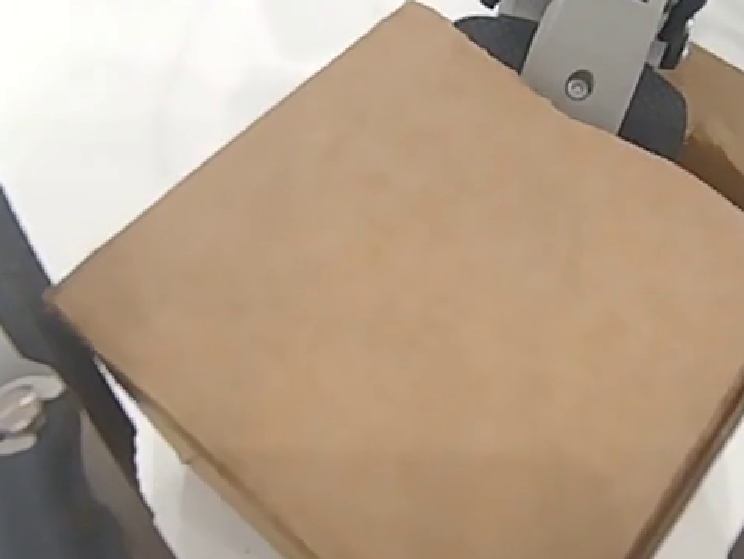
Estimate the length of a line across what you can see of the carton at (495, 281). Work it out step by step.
Real span ~ 8.4 cm
Edge pixels: (298, 89), (700, 482)
Span in pixels = sqrt((700 - 298)**2 + (482 - 89)**2) = 562 px
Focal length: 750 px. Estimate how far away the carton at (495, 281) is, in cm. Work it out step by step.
Distance from the camera = focal length * real span / span in pixels = 750 * 8.4 / 562 = 11.2 cm
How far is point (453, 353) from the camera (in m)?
0.098
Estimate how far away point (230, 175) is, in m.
0.114
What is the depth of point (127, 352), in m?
0.097
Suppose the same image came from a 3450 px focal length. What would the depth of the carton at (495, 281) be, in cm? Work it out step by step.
Distance from the camera = focal length * real span / span in pixels = 3450 * 8.4 / 562 = 51.6 cm
